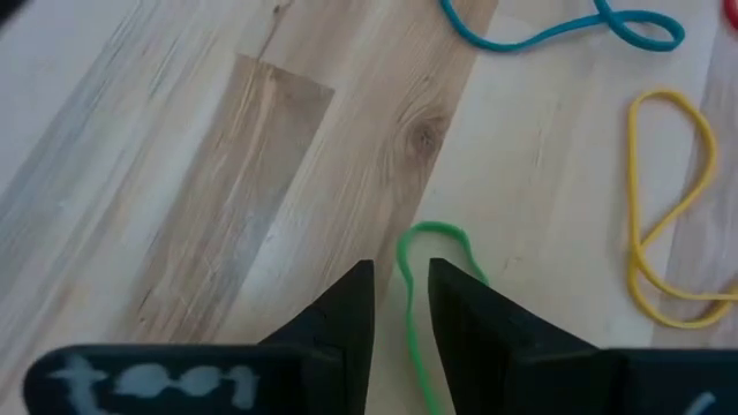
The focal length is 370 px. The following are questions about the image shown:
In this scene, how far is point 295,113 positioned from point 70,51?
88mm

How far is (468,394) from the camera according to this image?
79 mm

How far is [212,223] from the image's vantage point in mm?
125

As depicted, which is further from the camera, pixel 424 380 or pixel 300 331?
pixel 424 380

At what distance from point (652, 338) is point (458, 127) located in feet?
0.32

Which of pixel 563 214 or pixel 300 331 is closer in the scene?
pixel 300 331

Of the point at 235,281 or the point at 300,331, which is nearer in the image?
the point at 300,331

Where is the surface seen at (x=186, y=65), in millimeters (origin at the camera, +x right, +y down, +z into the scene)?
(-69, -54, 138)

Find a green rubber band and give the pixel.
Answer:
(429, 244)

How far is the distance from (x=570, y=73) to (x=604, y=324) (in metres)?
0.09

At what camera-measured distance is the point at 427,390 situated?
115 mm

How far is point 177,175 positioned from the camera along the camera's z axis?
0.421 ft

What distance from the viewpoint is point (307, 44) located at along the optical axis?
142mm

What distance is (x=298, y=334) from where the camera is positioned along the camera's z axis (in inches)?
2.51

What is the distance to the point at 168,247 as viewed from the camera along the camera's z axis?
0.12m

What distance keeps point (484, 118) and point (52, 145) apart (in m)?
0.15

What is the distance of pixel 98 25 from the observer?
0.14 metres

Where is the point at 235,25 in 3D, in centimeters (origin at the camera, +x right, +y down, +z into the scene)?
(-5.2, -7.1, 14.3)
